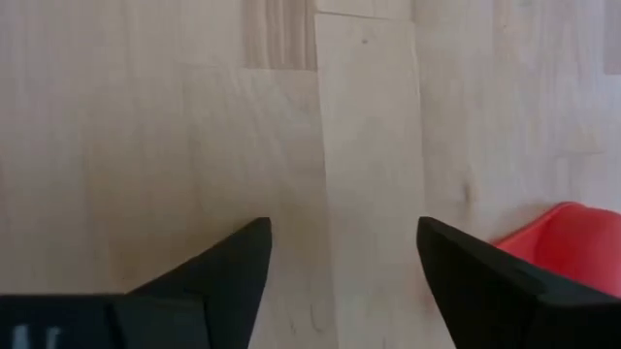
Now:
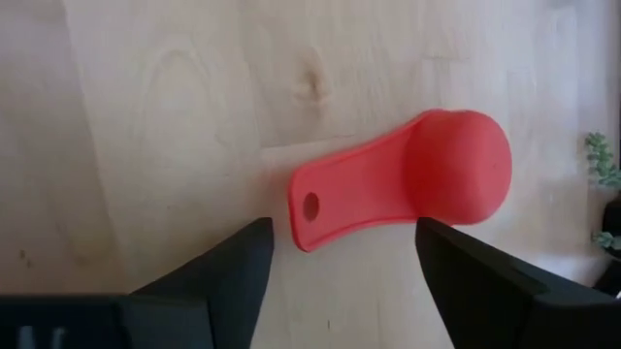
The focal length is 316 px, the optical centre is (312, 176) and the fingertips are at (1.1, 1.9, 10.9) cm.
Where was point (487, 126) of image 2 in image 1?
[618, 223]
